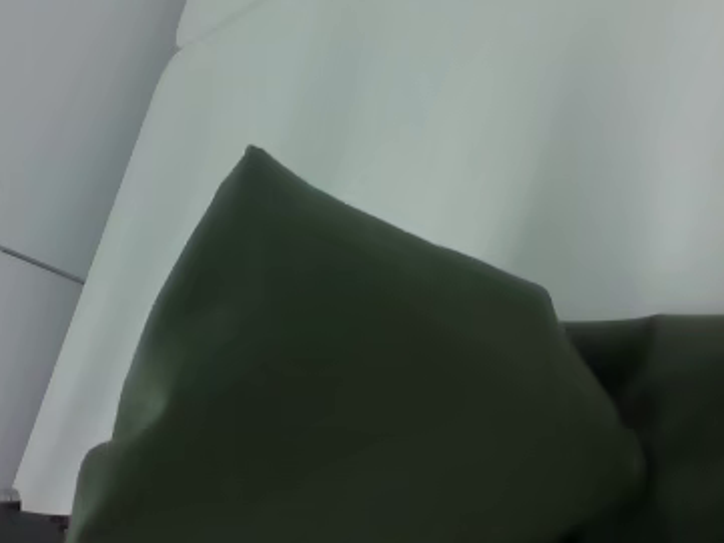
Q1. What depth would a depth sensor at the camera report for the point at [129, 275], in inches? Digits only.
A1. 35.8

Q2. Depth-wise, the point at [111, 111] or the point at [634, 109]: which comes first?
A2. point at [634, 109]

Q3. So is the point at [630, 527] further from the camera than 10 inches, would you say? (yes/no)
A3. Yes.

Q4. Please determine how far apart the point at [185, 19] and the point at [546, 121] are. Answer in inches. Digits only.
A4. 23.5

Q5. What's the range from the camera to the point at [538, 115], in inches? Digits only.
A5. 20.5

